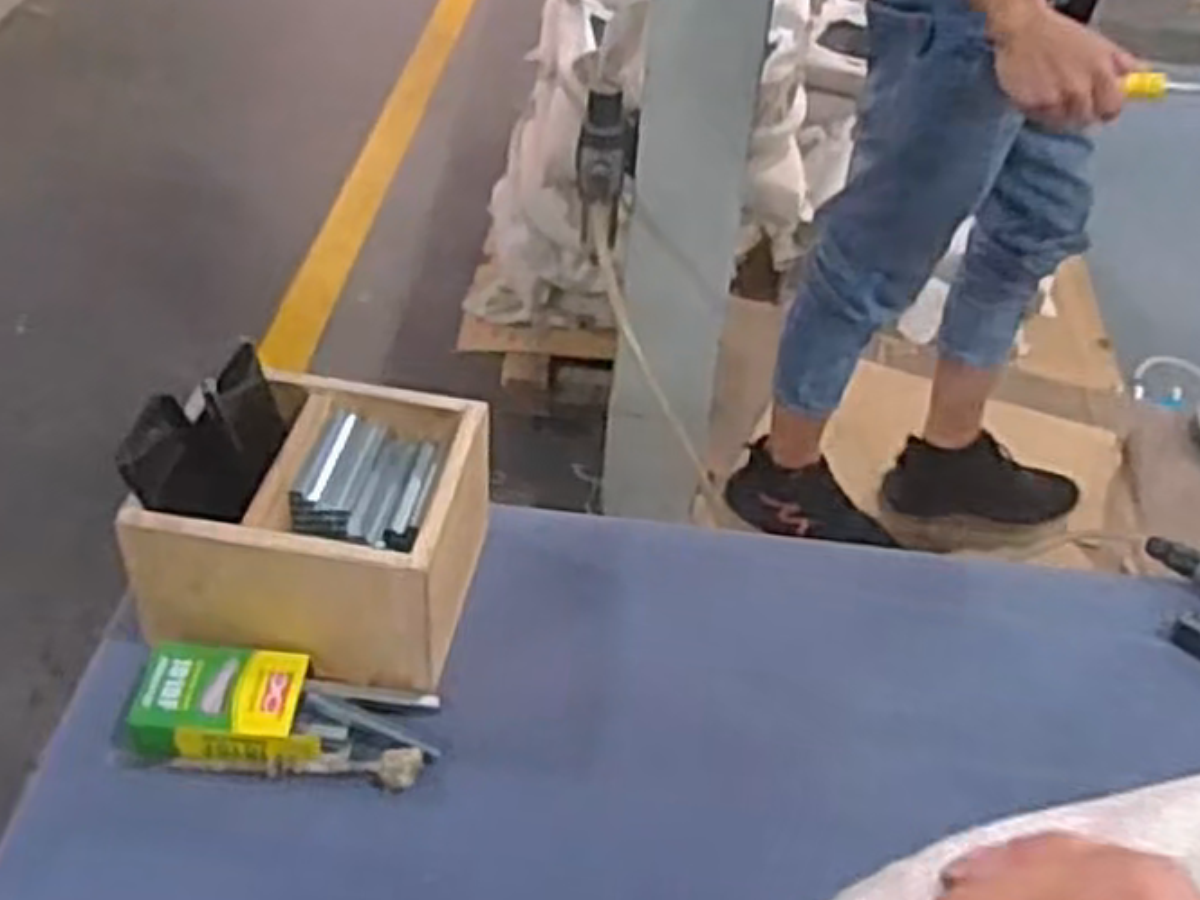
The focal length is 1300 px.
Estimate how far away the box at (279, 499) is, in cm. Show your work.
Edge pixels: (118, 450), (488, 535)
Real span ≈ 28.4 cm
Span in pixels = √((488 − 118)² + (535 − 450)²) = 380 px
Depth = focal length × real span / span in pixels = 1300 × 28.4 / 380 = 97.2 cm
